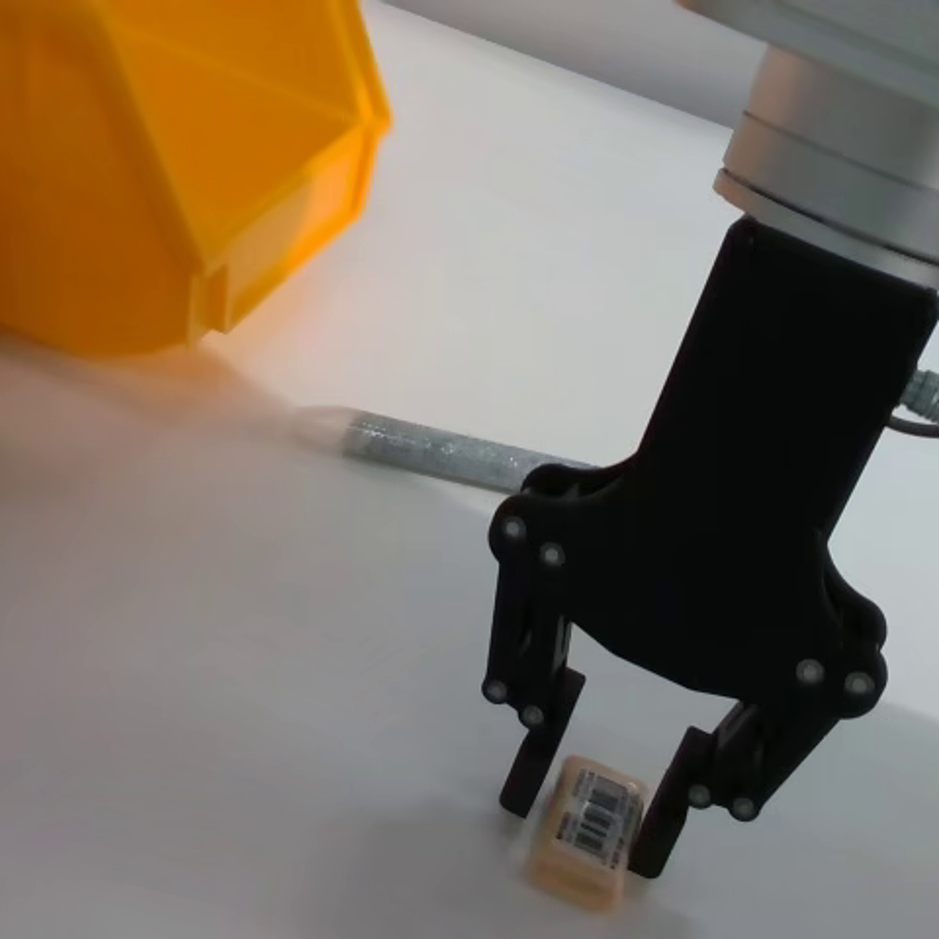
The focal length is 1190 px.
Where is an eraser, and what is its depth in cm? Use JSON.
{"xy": [589, 832], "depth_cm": 28.3}
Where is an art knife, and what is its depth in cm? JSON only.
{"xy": [439, 447], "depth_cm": 37.7}
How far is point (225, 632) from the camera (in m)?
0.309
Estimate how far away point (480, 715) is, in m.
0.312
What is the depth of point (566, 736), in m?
0.315
